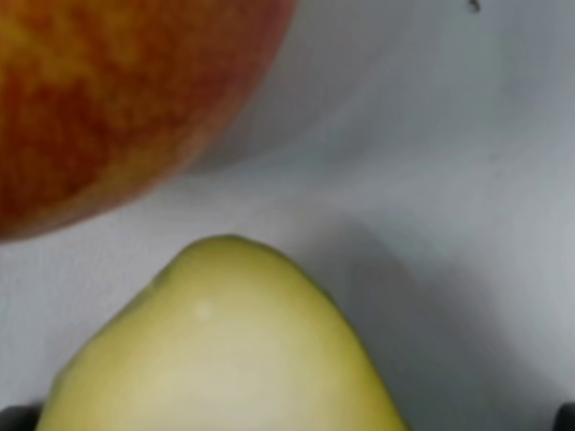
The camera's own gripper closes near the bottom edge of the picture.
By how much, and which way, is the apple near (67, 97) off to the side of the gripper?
2.0 centimeters to the left

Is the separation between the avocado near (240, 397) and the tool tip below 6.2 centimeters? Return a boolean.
true

